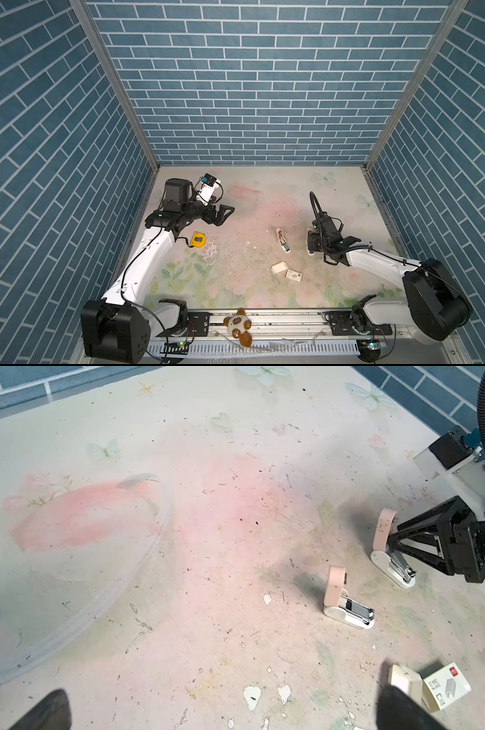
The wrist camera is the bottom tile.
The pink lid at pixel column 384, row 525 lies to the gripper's right.
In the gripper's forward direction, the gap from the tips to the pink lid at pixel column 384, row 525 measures 30.3 centimeters.
